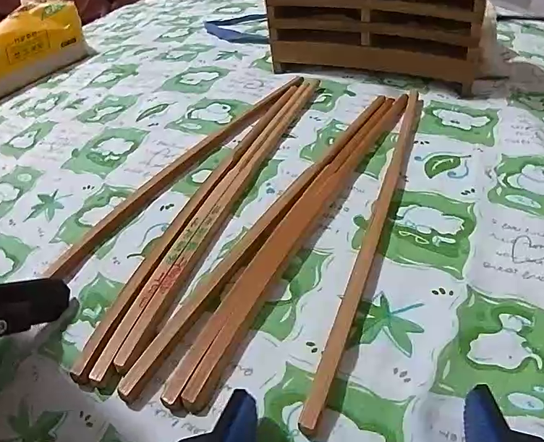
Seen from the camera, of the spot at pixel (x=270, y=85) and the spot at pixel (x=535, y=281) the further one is the spot at pixel (x=270, y=85).
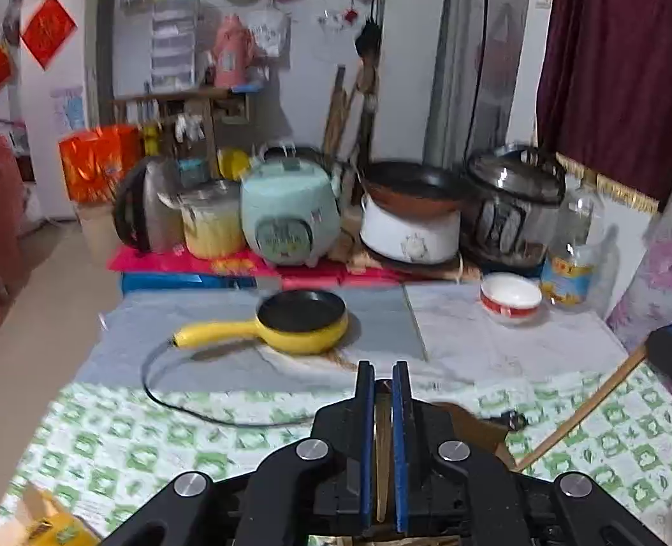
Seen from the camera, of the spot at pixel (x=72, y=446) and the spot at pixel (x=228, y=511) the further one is the spot at pixel (x=72, y=446).
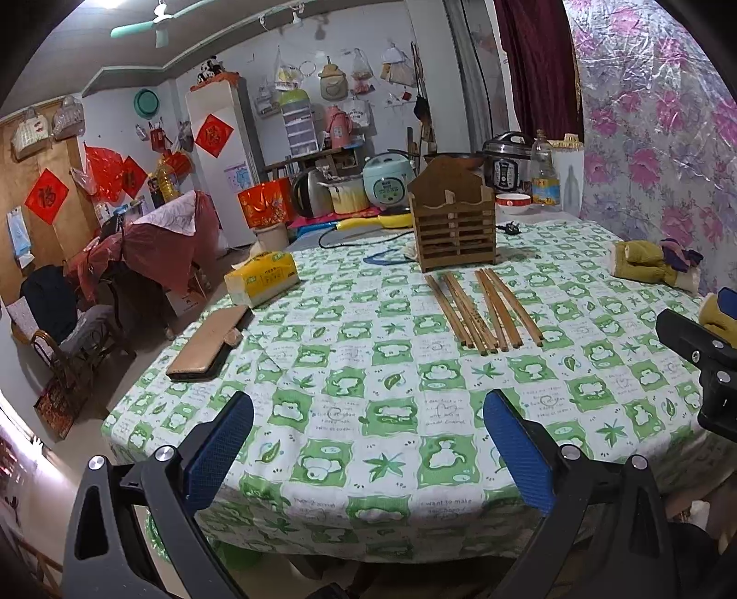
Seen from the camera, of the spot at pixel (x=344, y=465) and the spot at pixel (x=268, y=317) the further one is the spot at pixel (x=268, y=317).
